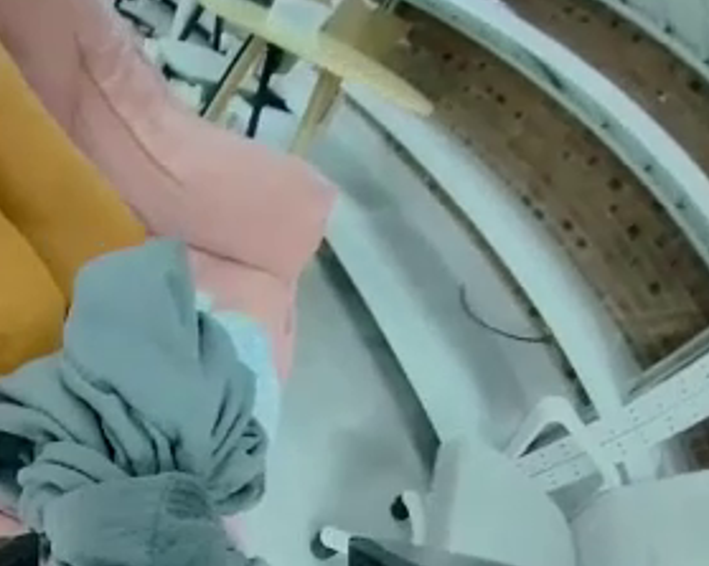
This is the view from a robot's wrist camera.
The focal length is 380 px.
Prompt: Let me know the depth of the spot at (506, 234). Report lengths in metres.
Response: 1.129 metres

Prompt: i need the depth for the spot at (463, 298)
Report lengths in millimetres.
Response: 1771 millimetres

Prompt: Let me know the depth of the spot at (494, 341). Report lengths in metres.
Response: 1.685 metres

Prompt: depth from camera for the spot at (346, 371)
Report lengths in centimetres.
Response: 129.3 centimetres

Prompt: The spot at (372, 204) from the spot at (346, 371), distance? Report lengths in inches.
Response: 35.0 inches

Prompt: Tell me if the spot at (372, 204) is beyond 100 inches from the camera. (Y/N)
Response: N

